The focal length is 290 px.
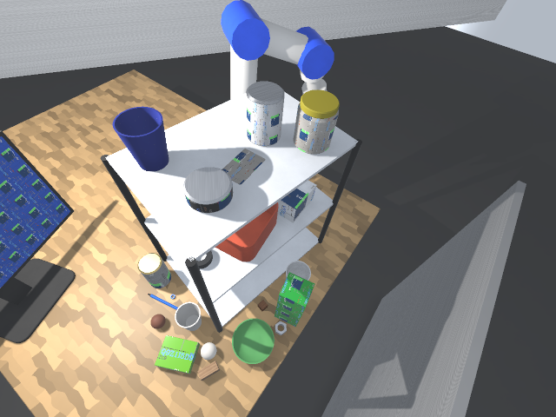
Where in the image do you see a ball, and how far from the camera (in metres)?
(208,351), 0.764 metres

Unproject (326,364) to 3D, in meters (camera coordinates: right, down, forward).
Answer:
(0.233, 0.754, 1.383)

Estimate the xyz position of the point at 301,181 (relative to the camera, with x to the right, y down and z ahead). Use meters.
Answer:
(0.047, -0.054, 0.566)

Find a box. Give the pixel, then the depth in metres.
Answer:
(293, 299), 0.697 metres

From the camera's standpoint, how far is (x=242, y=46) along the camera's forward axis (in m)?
0.691

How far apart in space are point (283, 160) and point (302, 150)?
4.7 centimetres

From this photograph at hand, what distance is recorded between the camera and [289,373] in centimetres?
135.2

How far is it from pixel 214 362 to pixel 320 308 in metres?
0.878

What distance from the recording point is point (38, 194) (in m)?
0.781

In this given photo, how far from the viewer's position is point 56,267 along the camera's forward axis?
89.9cm

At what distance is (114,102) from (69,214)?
2.432 feet

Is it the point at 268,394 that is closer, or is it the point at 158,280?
the point at 158,280

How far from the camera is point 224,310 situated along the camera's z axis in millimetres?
859

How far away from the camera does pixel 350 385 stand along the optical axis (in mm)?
1123

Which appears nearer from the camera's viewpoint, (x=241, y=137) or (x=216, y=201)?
(x=216, y=201)

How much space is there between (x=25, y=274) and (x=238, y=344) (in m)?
0.692

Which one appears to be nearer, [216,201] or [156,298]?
[216,201]

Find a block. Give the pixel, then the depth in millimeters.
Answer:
(208,370), 750 millimeters

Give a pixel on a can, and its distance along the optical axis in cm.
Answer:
[264, 112], 54.1 cm

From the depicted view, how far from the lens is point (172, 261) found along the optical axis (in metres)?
0.936

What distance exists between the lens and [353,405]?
94.4 cm
